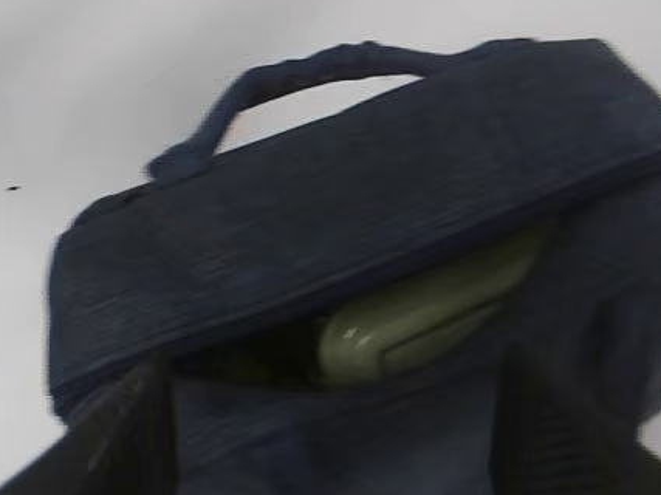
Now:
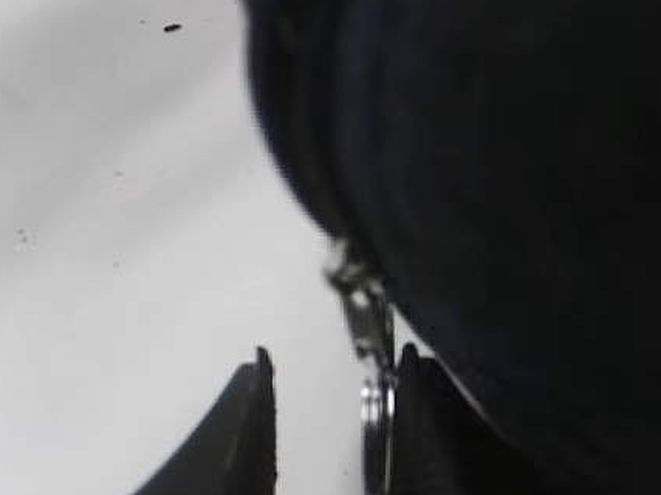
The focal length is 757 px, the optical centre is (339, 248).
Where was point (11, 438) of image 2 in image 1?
out of view
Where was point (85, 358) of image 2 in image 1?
[8, 395]
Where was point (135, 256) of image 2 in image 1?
[34, 339]
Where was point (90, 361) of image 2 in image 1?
[11, 397]
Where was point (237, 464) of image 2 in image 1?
on the gripper
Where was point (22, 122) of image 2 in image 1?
out of view
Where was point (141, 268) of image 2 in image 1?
[38, 347]
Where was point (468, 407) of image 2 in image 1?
on the gripper
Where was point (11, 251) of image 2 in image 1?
out of view
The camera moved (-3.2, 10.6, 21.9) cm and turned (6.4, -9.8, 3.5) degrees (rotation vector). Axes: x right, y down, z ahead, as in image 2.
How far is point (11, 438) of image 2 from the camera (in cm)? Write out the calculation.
In image 1: out of view, so can't triangulate
Estimated depth ≈ 20.2 cm
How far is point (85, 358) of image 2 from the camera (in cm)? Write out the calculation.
In image 1: (8, 395)
Lens distortion: small
With the camera's turn undone = (8, 395) rotated by (-6.4, 9.8, -3.5) degrees = (157, 490)
Disparity in y = 490 - 358 = 132 px
Pixels from centre = 490 - 248 = 242 px
Depth = (focal length × move down - pixels from centre × move ahead) / disparity = (757 × 10.6 - 242 × 21.9) / 132 = (8024.2 - 5299.8) / 132 = 2724.4 / 132 = 20.6 cm
